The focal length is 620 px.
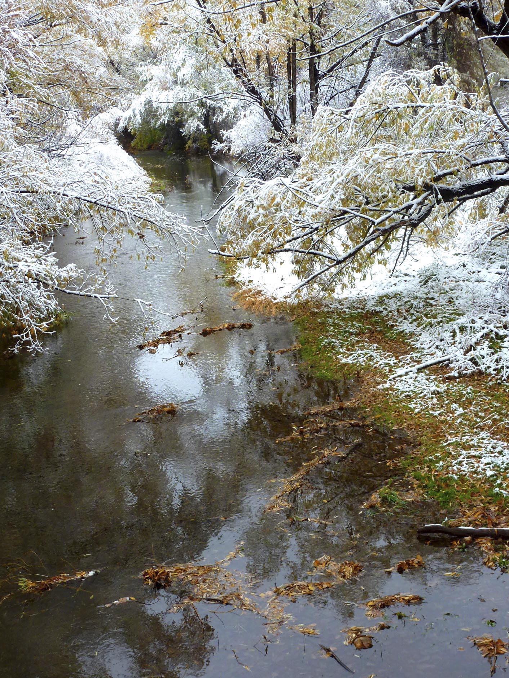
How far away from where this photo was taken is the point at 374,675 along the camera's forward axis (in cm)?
347

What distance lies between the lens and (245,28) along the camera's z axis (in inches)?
383

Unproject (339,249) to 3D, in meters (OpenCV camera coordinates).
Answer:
(1.52, -1.61, 11.05)

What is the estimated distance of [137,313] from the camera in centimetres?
1053

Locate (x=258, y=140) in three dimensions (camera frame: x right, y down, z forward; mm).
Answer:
(122, -5857, 18107)

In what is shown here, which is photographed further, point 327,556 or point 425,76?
point 425,76

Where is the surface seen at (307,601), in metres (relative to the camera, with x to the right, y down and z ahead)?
(0.34, 1.72, 4.05)

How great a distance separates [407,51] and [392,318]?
24.8 ft

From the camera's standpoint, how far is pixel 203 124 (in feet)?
91.8

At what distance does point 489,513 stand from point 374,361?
3132 millimetres

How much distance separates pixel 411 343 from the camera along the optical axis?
7.88 metres

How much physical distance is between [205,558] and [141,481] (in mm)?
1389

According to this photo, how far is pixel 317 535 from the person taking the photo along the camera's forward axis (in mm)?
4688

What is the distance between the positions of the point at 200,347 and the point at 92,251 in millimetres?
6661

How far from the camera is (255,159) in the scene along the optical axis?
13786 mm

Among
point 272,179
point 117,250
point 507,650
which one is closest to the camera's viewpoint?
point 507,650

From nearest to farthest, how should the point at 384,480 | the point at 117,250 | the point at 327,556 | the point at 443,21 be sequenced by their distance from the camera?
the point at 327,556 < the point at 384,480 < the point at 443,21 < the point at 117,250

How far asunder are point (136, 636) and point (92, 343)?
20.1 feet

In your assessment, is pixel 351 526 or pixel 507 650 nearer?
pixel 507 650

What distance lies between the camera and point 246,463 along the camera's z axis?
5.89m

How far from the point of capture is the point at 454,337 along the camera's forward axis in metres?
7.54

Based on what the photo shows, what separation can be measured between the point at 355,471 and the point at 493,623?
6.21 ft

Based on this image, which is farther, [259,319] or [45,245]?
[259,319]
